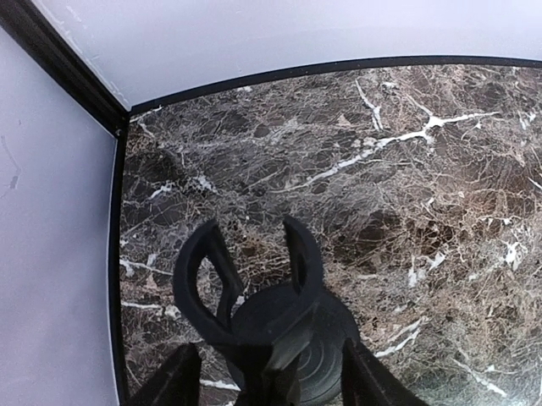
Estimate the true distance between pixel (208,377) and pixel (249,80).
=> 32.2 cm or so.
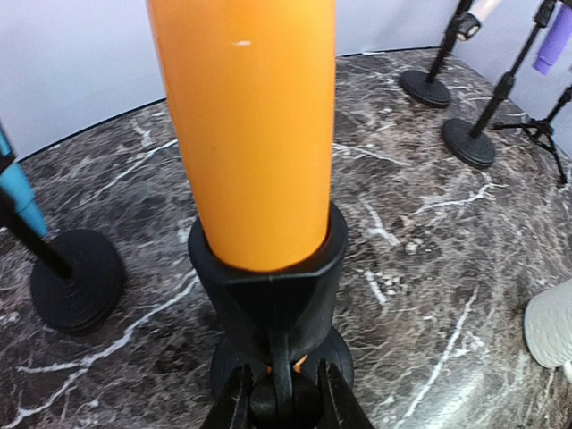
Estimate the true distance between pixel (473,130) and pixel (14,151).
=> 73.3 cm or so.
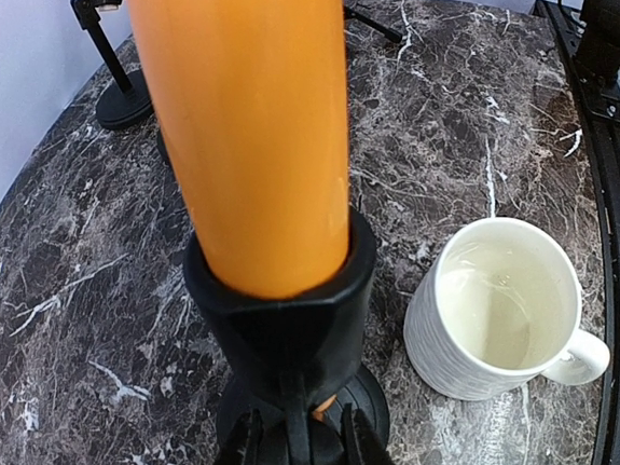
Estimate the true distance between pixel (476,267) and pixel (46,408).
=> 38.2 cm or so.
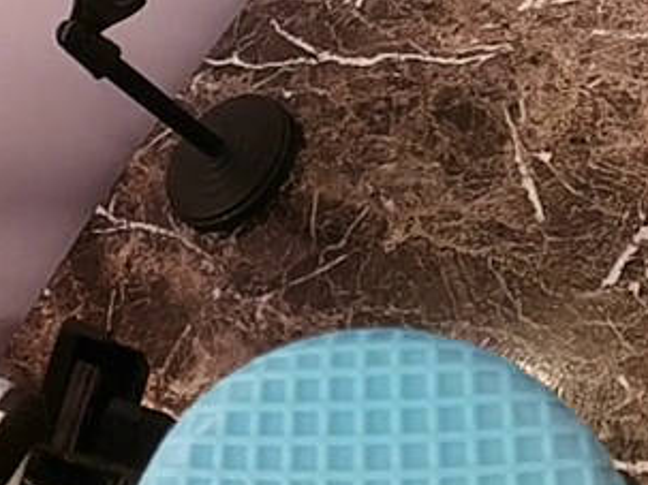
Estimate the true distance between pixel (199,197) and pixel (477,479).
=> 45.9 cm or so.
